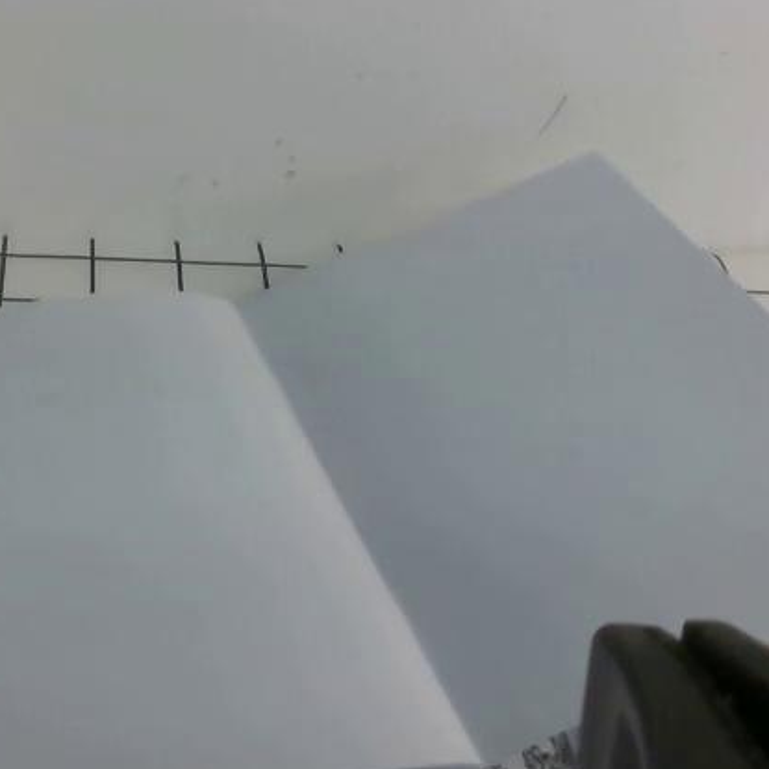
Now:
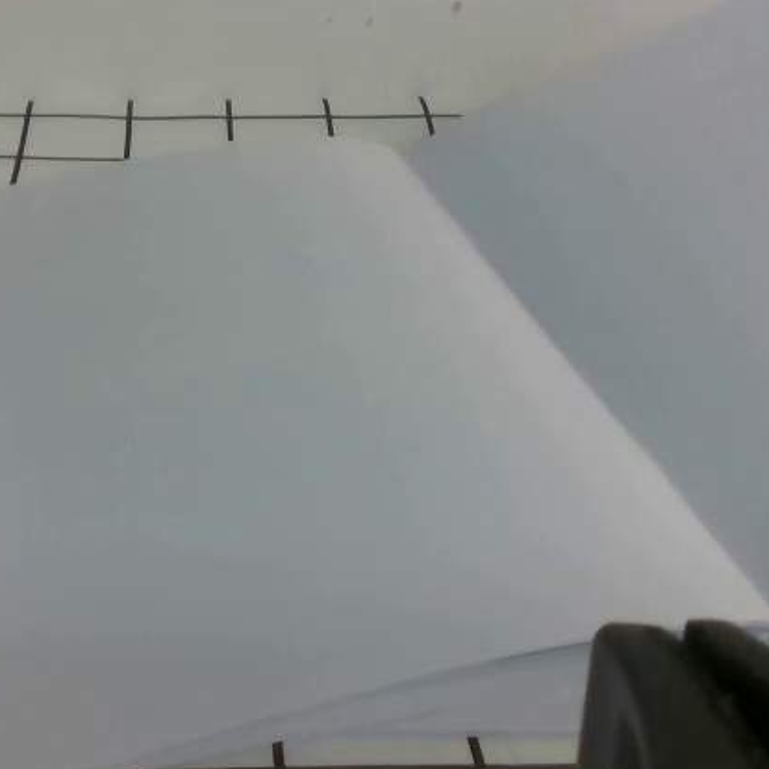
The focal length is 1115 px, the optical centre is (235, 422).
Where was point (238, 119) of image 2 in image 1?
[100, 260]
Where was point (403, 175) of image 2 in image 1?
[237, 328]
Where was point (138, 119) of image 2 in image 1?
[11, 256]
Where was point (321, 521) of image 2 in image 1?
[143, 666]
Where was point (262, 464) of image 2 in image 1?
[99, 612]
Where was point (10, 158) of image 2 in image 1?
out of view
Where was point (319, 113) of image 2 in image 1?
[171, 258]
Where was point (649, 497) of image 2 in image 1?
[398, 647]
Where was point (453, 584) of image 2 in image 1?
[240, 724]
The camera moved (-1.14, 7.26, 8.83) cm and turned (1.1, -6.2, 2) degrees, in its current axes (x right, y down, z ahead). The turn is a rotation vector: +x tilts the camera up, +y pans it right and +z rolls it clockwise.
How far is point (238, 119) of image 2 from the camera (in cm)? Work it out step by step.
In image 1: (100, 260)
Lens distortion: small
Without the rotation = (100, 260) rotated by (-1.1, 6.2, -2) degrees = (216, 286)
Disparity in y = 286 - 119 = 167 px
Pixels from centre = 286 - 422 = -136 px
Depth = (focal length × move down - pixels from centre × move ahead) / disparity = (1115 × 7.26 - (-136) × 8.83) / 167 = (8094.9 - (-1200.88)) / 167 = 9295.78 / 167 = 55.7 cm
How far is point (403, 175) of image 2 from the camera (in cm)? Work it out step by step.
In image 1: (237, 328)
Lens distortion: small
Without the rotation = (237, 328) rotated by (-1.1, 6.2, -2) degrees = (355, 347)
Disparity in y = 347 - 175 = 172 px
Pixels from centre = 347 - 422 = -75 px
Depth = (focal length × move down - pixels from centre × move ahead) / disparity = (1115 × 7.26 - (-75) × 8.83) / 172 = (8094.9 - (-662.25)) / 172 = 8757.15 / 172 = 50.9 cm
